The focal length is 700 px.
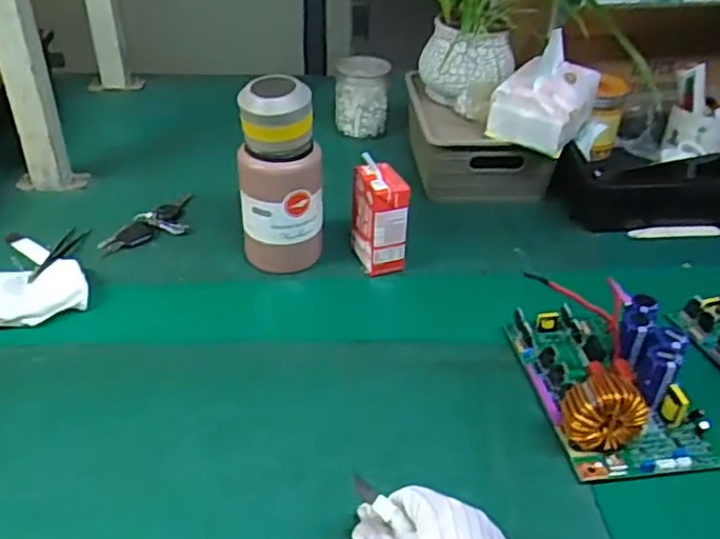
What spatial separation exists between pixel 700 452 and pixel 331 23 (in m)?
2.00

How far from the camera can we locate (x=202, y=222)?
0.85 meters

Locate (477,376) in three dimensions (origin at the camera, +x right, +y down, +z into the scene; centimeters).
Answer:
(11.0, 10.0, 65.4)

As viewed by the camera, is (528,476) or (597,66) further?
(597,66)

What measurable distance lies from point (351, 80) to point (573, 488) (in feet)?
2.22

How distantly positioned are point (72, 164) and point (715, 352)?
82.1 centimetres

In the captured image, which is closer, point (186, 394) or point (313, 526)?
point (313, 526)

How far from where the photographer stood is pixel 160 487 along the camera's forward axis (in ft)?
1.80

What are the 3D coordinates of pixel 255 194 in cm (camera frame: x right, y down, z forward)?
(-10.9, -7.9, 73.1)

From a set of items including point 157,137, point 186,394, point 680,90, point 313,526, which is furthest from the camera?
point 157,137

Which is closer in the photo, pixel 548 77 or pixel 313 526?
pixel 313 526

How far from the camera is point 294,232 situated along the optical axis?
2.462ft

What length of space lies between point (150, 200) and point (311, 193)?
0.27m

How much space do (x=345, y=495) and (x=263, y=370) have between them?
6.79 inches

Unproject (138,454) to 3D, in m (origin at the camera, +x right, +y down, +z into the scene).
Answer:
(-0.184, 0.153, 0.581)

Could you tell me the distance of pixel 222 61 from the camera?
1.27m

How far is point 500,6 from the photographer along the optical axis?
885 millimetres

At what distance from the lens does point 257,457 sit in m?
0.57

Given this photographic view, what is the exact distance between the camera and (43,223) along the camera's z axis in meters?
0.84

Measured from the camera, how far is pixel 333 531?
1.660 ft

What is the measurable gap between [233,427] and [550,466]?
26.5 centimetres

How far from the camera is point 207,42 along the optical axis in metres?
1.27

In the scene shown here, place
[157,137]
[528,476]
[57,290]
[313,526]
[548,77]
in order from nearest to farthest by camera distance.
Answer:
[313,526] → [528,476] → [57,290] → [548,77] → [157,137]
